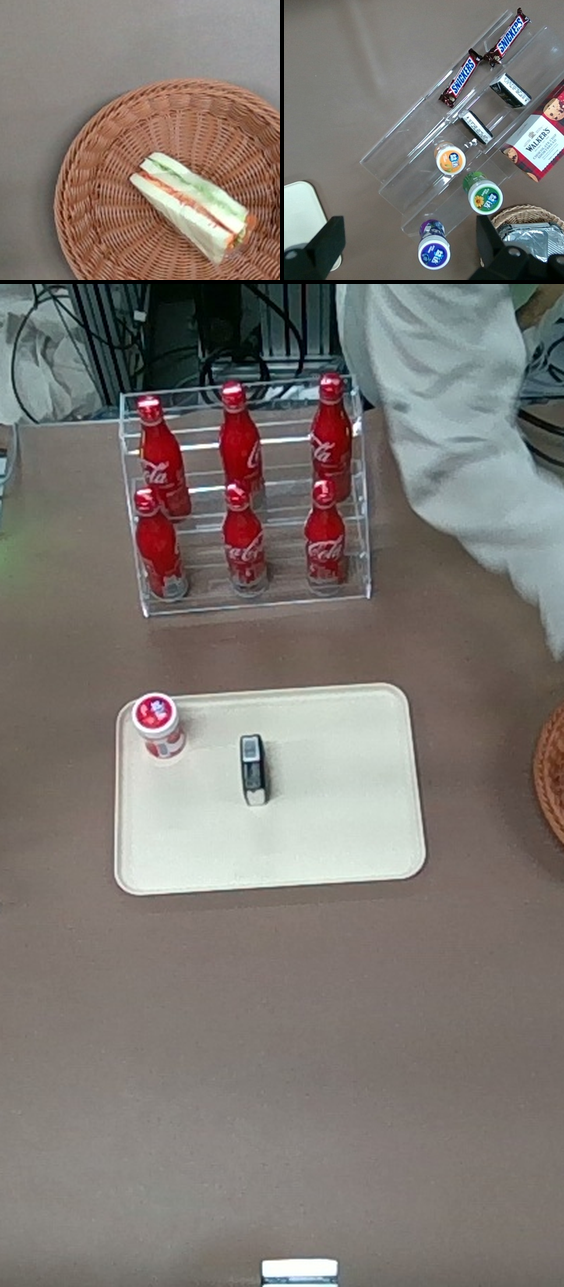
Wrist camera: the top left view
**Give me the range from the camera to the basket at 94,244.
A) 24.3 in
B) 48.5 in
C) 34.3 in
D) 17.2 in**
A

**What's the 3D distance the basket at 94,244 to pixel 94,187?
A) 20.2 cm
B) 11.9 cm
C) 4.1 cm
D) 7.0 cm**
D

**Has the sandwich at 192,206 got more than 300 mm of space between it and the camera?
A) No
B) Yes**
B

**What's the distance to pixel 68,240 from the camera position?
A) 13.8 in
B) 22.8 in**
B

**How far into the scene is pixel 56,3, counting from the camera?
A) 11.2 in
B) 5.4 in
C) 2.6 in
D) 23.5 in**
D

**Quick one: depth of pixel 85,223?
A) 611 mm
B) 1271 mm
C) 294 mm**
A

